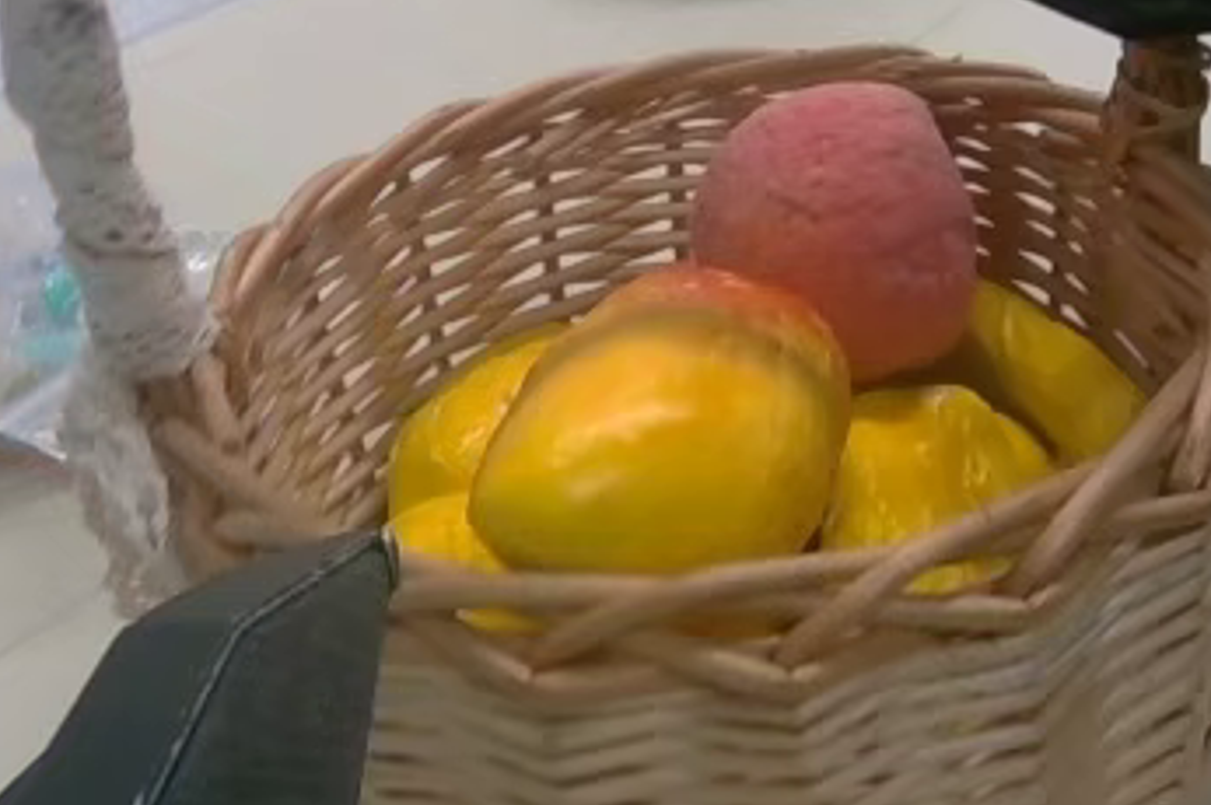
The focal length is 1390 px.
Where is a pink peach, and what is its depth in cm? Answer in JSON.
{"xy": [838, 218], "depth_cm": 25.9}
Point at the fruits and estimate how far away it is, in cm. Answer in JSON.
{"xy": [712, 418], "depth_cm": 21.5}
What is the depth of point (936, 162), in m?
0.267
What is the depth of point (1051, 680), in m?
0.183
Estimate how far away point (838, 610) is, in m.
0.161
